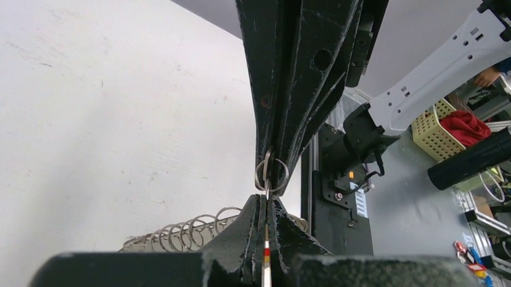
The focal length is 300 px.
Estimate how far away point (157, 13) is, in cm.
55.5
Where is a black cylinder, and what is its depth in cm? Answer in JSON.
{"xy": [505, 145], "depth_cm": 66.4}
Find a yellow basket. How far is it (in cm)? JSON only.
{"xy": [433, 138], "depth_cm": 82.0}
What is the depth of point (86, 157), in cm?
35.8
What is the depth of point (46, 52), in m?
0.40
